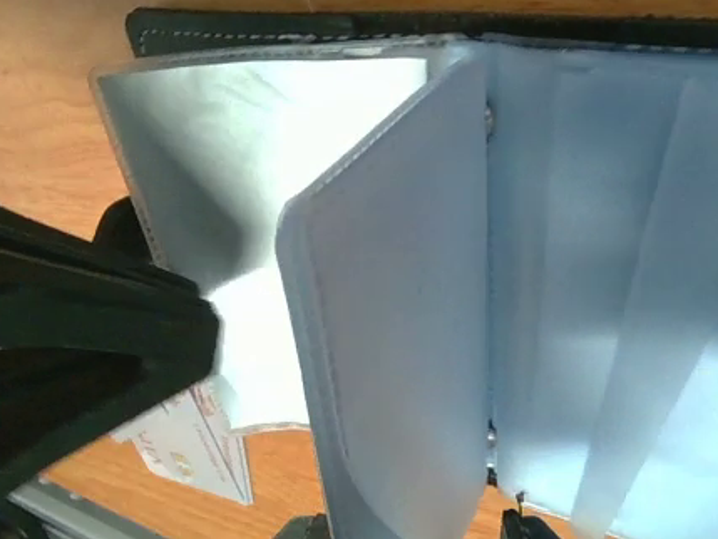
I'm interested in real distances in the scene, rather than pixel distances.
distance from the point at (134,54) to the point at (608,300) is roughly 0.108 m
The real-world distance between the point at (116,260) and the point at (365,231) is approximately 0.061 m.
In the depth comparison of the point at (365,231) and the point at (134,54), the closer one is the point at (365,231).
